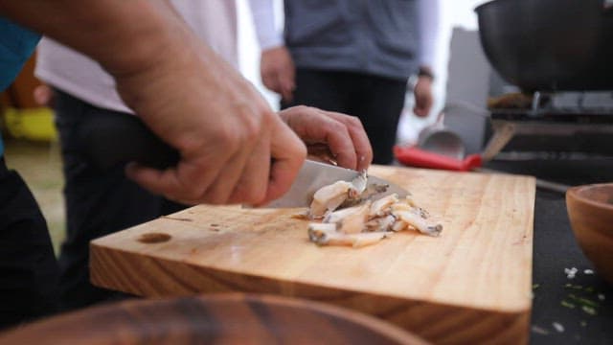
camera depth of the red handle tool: 42.3 inches.
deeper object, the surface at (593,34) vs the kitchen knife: The surface at (593,34).
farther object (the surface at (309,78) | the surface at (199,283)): The surface at (309,78).
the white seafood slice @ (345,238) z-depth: 22.7 inches.
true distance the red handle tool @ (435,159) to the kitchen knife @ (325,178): 17.0 inches.
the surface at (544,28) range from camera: 37.6 inches.
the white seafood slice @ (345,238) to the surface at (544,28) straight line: 20.2 inches.
